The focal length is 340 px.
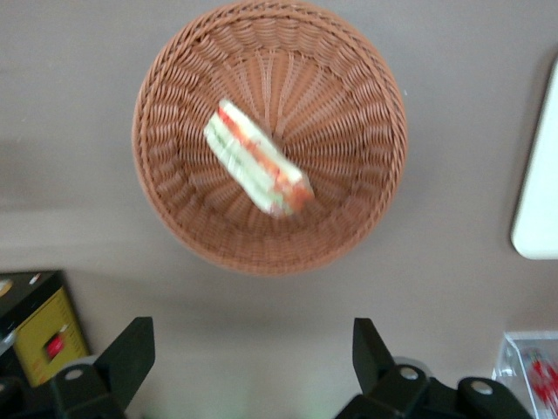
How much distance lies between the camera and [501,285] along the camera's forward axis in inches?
18.79

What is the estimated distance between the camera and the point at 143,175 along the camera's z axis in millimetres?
370

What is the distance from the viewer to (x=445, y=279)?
47.6cm

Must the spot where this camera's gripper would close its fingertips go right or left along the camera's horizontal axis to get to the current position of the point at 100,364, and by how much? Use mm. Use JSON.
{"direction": "left", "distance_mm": 49}

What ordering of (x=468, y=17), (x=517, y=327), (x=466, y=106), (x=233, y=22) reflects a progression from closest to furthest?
(x=233, y=22), (x=468, y=17), (x=466, y=106), (x=517, y=327)

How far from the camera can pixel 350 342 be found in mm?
521

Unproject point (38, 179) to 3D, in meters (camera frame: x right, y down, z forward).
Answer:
(-0.314, -0.045, 0.435)

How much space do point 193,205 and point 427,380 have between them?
35.8cm

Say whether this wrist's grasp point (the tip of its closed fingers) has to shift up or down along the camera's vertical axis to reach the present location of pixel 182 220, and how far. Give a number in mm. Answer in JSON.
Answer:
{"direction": "up", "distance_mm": 45}

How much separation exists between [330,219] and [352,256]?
2.99 inches

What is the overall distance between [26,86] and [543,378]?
75.8 centimetres

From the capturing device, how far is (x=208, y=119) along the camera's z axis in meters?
0.391

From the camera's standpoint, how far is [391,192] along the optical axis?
37.4cm

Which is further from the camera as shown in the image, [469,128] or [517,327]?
[517,327]

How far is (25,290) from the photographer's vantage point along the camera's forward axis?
16.87 inches

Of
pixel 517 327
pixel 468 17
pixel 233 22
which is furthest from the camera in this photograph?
pixel 517 327

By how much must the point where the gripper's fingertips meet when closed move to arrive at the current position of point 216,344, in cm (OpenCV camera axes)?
(-8.9, 15.1, 36.4)

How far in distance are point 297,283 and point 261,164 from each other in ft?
0.738

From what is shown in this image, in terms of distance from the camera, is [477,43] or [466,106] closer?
[477,43]

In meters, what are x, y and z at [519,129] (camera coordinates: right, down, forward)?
(0.282, -0.100, 0.398)

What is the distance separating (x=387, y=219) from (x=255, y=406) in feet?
1.286

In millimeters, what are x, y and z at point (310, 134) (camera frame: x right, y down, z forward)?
(34, -92, 393)

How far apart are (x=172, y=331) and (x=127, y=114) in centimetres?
32.2

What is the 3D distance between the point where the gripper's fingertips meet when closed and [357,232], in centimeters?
25.2

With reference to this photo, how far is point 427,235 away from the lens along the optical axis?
0.452 metres

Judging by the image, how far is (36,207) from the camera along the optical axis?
0.449 m

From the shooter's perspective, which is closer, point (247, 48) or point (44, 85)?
point (247, 48)
